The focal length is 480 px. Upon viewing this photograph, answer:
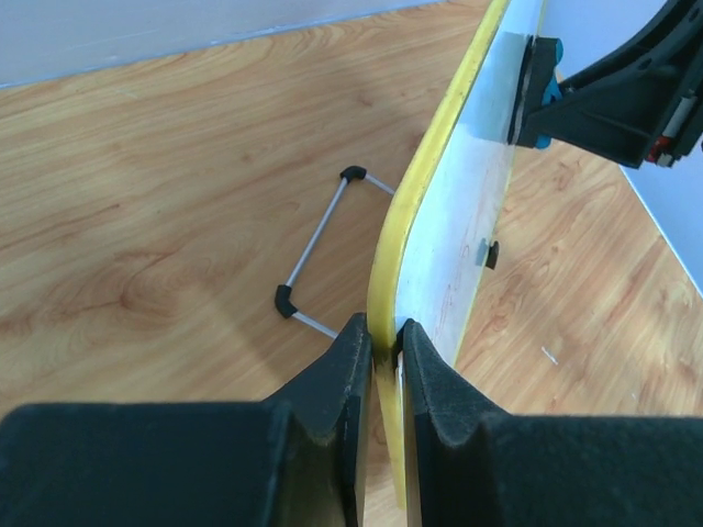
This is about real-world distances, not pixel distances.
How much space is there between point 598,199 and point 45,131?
2.045 feet

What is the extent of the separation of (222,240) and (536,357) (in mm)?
325

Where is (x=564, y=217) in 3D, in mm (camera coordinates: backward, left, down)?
(-575, -267, -57)

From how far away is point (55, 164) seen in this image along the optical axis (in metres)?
0.311

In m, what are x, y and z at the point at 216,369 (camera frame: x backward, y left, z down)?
(-0.316, 0.087, 0.069)

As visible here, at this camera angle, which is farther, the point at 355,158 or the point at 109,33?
the point at 355,158

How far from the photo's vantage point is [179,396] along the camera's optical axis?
300 mm

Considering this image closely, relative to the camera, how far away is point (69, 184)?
0.311 meters

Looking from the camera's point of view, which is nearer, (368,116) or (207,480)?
(207,480)

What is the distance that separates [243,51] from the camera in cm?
41.3

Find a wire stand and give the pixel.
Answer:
(331, 209)

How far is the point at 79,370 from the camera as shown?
11.01 inches

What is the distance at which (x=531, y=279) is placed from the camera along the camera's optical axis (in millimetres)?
503

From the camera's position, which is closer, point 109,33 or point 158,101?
point 109,33

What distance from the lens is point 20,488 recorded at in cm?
3.2

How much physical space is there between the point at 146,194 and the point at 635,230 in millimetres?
641

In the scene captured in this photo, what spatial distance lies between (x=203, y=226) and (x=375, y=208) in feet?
0.498

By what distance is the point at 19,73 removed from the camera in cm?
31.3
